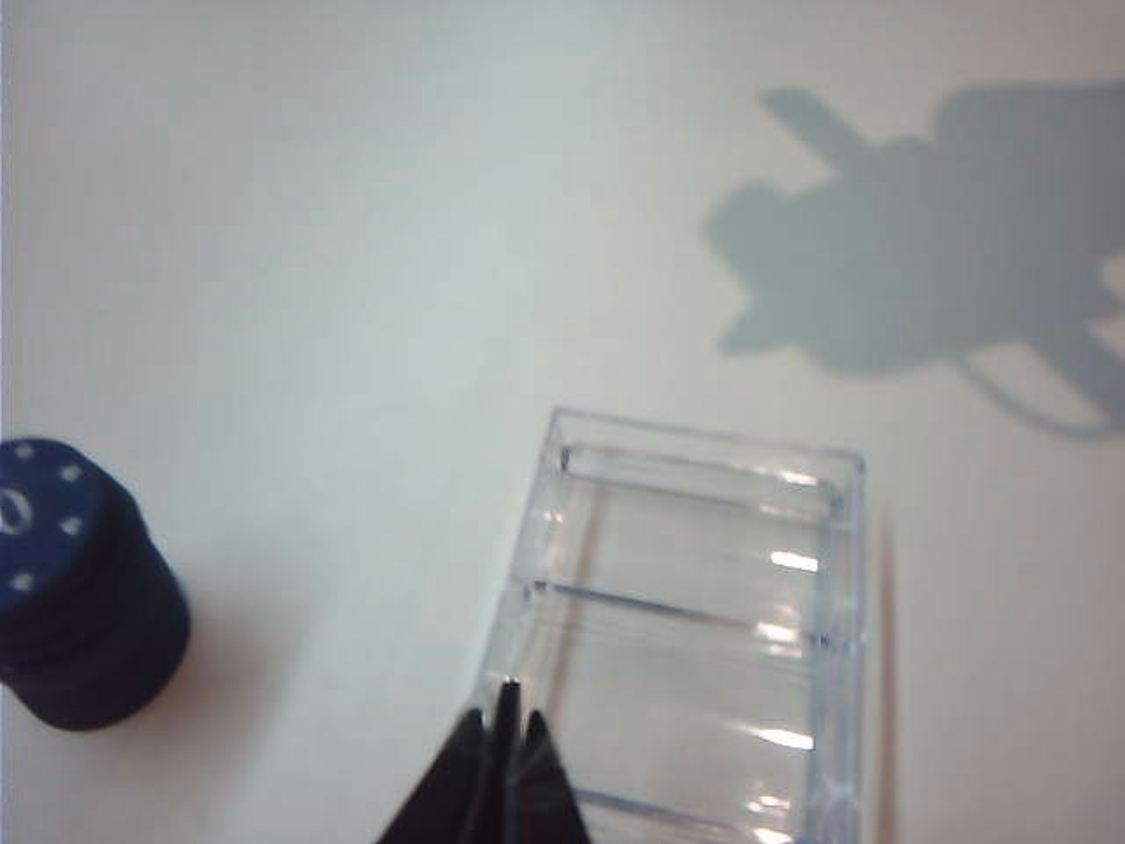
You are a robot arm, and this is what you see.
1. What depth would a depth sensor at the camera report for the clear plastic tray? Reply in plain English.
The camera sees the clear plastic tray at a depth of 19.1 cm.
